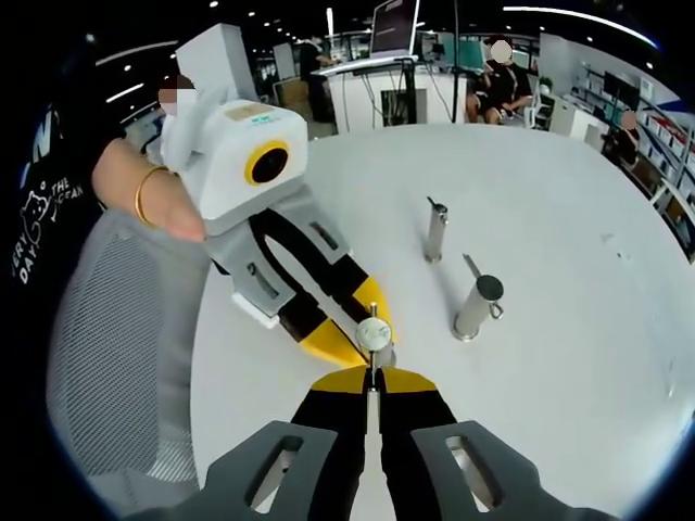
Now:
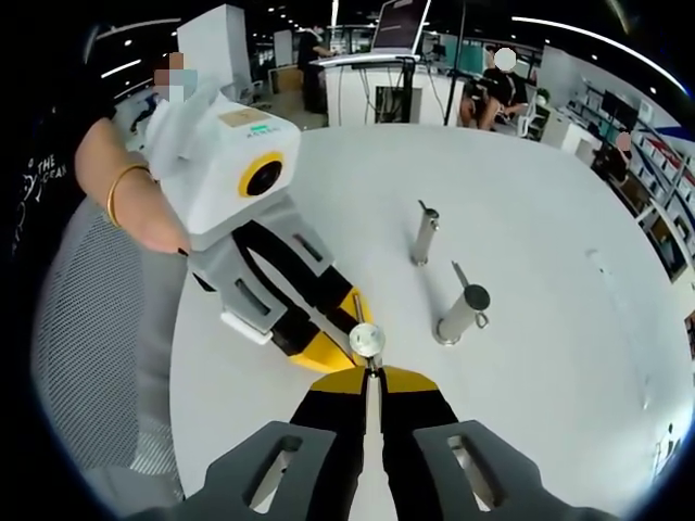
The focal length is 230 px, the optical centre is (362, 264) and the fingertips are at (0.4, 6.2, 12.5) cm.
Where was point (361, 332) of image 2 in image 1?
[370, 326]
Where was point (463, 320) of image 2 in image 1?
[478, 313]
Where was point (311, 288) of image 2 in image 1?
[325, 275]
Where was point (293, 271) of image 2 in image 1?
[309, 259]
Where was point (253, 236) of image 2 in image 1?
[269, 223]
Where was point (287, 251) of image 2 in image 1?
[303, 239]
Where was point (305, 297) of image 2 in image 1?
[321, 286]
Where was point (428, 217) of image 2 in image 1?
[437, 212]
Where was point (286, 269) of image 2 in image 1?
[302, 257]
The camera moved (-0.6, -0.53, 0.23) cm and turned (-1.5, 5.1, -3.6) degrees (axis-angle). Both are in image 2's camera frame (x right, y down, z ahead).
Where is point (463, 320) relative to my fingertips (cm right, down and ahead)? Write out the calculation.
Match in image 1: (478, 313)
Lens distortion: too large to triangulate
Estimated depth: about 14.0 cm
Right of the camera: about 6.7 cm
Down from the camera: about 3.8 cm
From the fingertips = (right, down, depth) - fingertips = (6.7, 3.8, 14.0) - (0.4, 6.2, 12.5) = (6.3, -2.4, 1.5) cm
Would the fingertips close on that exact spot? no
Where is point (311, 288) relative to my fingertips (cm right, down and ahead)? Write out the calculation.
Match in image 1: (325, 275)
Lens distortion: too large to triangulate
Estimated depth: about 14.9 cm
Right of the camera = (x - centre x) * depth / focal length = (311 - 362) * 14.9 / 230 = -3.3 cm
Down from the camera = (y - centre y) * depth / focal length = (288 - 264) * 14.9 / 230 = 1.6 cm
From the fingertips = (right, down, depth) - fingertips = (-3.3, 1.6, 14.9) - (0.4, 6.2, 12.5) = (-3.7, -4.6, 2.4) cm
Would the fingertips close on that exact spot? no
